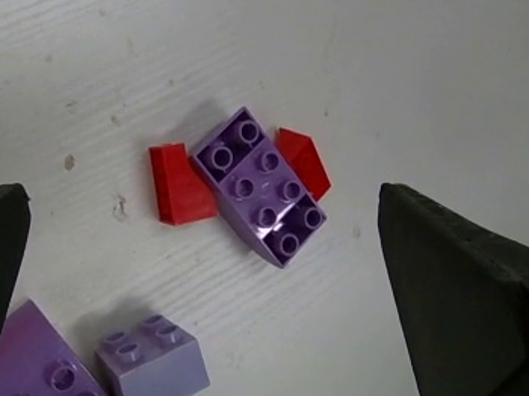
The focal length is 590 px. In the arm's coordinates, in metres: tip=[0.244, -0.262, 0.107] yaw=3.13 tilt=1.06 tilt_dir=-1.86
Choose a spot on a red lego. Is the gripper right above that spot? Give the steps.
Red lego: pixel (185, 200)
Where the gripper would land: (101, 196)
Offset right in the picture ≈ 0.030 m
Offset up in the picture ≈ -0.002 m
Picture right, in the arm's axes = (cos(yaw), sin(yaw)) = (cos(3.13), sin(3.13)) = (-1.000, 0.012)
Picture up, in the arm's axes = (-sin(yaw), cos(yaw)) = (-0.012, -1.000)
Move = offset right · picture right + offset up · picture up = 0.030 · (-1.000, 0.012) + (-0.002) · (-0.012, -1.000) = (-0.030, 0.002) m
New position = tip + move = (0.244, -0.262) + (-0.030, 0.002) = (0.214, -0.260) m
Distance to move = √((-0.030)² + 0.002²) = 0.030 m
Lined up (within 0.02 m)? 0.030 ≥ 0.02, so no
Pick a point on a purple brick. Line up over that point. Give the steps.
Purple brick: pixel (44, 395)
Where the gripper would land: (101, 196)
Offset right in the picture ≈ -0.023 m
Offset up in the picture ≈ -0.068 m
Picture right, in the arm's axes = (cos(yaw), sin(yaw)) = (cos(3.13), sin(3.13)) = (-1.000, 0.012)
Picture up, in the arm's axes = (-sin(yaw), cos(yaw)) = (-0.012, -1.000)
Move = offset right · picture right + offset up · picture up = -0.023 · (-1.000, 0.012) + (-0.068) · (-0.012, -1.000) = (0.024, 0.068) m
New position = tip + move = (0.244, -0.262) + (0.024, 0.068) = (0.268, -0.194) m
Distance to move = √(0.024² + 0.068²) = 0.072 m
Lined up to begin with (within 0.02 m)? 0.072 ≥ 0.02, so no
